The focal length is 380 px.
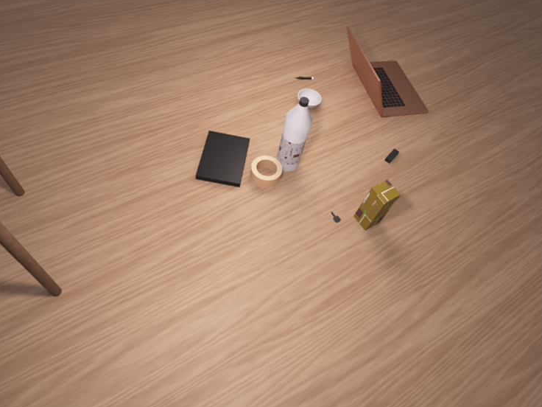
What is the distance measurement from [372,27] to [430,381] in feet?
5.695

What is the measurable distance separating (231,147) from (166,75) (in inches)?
19.11

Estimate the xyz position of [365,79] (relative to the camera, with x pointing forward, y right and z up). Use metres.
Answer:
(1.673, 0.416, 0.547)

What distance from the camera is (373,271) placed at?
1254 mm

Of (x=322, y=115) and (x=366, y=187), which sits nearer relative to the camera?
(x=366, y=187)

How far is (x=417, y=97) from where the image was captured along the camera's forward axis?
5.754ft

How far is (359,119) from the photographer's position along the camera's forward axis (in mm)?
1636

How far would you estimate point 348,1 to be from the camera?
84.53 inches

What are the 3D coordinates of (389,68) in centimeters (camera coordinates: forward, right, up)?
(184.2, 57.6, 65.2)

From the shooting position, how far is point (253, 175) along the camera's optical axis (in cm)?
134.9

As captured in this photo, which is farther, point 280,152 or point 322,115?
point 322,115

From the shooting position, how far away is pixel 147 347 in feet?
3.389

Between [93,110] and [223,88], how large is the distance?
524mm

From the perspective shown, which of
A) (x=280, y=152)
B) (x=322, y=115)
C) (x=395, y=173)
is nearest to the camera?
(x=280, y=152)

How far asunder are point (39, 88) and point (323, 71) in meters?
1.201

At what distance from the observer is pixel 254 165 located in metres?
1.360

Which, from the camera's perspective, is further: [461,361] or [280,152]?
[280,152]

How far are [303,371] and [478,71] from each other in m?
1.755

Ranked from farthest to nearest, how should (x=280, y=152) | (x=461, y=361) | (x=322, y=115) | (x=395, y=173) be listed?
(x=322, y=115), (x=395, y=173), (x=280, y=152), (x=461, y=361)

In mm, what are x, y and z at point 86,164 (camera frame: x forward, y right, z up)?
(1318, -641, 135)

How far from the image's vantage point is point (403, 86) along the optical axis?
1.783 meters

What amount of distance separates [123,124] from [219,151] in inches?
15.21

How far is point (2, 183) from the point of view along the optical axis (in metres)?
1.235
